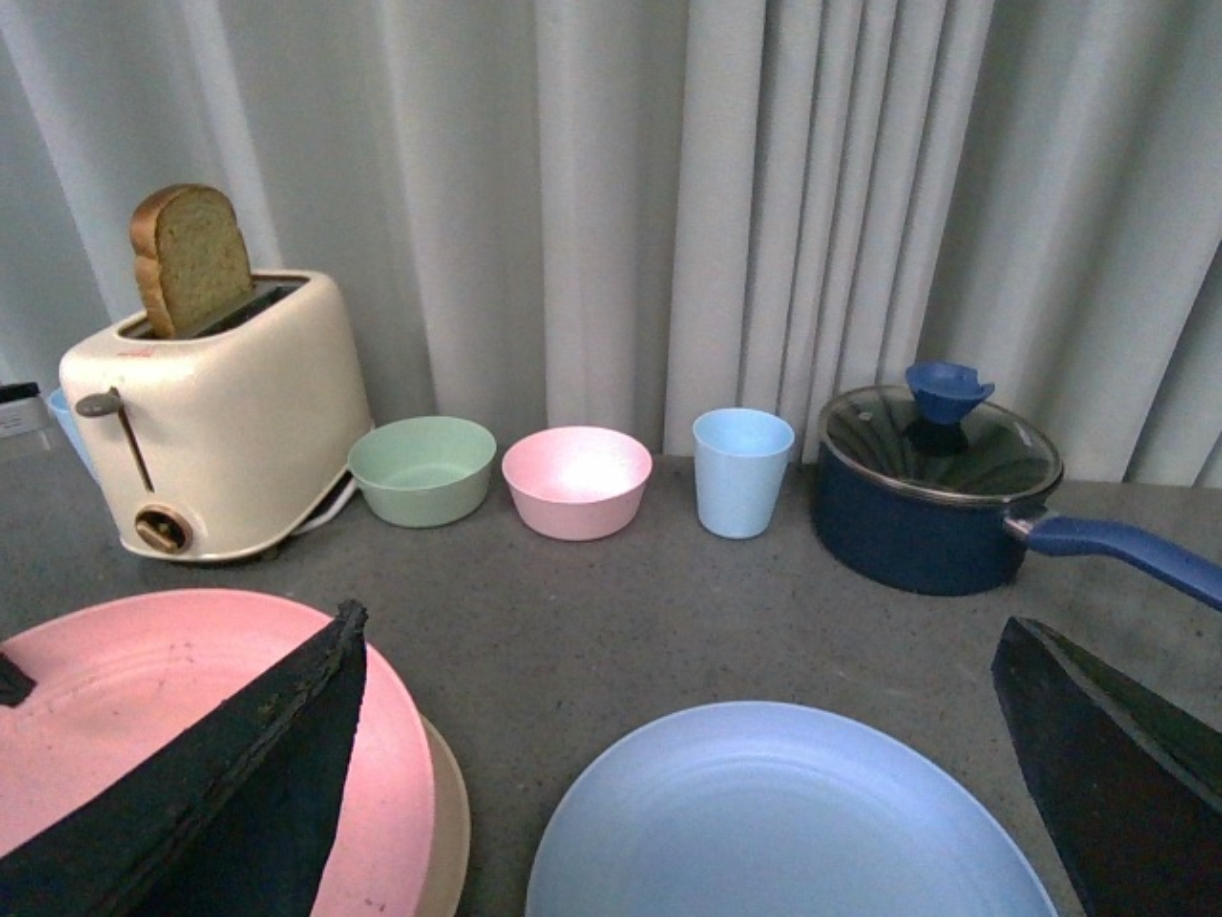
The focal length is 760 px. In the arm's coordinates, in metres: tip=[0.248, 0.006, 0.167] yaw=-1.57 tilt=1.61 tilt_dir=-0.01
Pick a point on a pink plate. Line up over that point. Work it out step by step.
Pink plate: at (134, 707)
Where the gripper would land: below the picture
Offset right in the picture ≈ -0.252 m
Offset up in the picture ≈ 0.200 m
Picture right, in the arm's axes = (cos(yaw), sin(yaw)) = (cos(-1.57), sin(-1.57)) = (0.001, -1.000)
Picture up, in the arm's axes = (-sin(yaw), cos(yaw)) = (1.000, 0.001)
Move = offset right × picture right + offset up × picture up = -0.252 × (0.001, -1.000) + 0.200 × (1.000, 0.001) = (0.200, 0.252) m
Target = tip + move = (0.248, 0.006) + (0.200, 0.252) = (0.448, 0.258) m
Length of the move = √(0.200² + 0.252²) = 0.322 m
Lined up before the move (within 0.02 m)? 0.322 ≥ 0.02, so no
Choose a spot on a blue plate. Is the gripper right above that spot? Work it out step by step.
Blue plate: at (783, 824)
Where the gripper would land: below the picture
Offset right in the picture ≈ 0.070 m
Offset up in the picture ≈ 0.169 m
Picture right, in the arm's axes = (cos(yaw), sin(yaw)) = (cos(-1.57), sin(-1.57)) = (0.001, -1.000)
Picture up, in the arm's axes = (-sin(yaw), cos(yaw)) = (1.000, 0.001)
Move = offset right × picture right + offset up × picture up = 0.070 × (0.001, -1.000) + 0.169 × (1.000, 0.001) = (0.169, -0.070) m
Target = tip + move = (0.248, 0.006) + (0.169, -0.070) = (0.417, -0.064) m
Length of the move = √(0.169² + (-0.070)²) = 0.183 m
Lined up (within 0.02 m)? 0.183 ≥ 0.02, so no
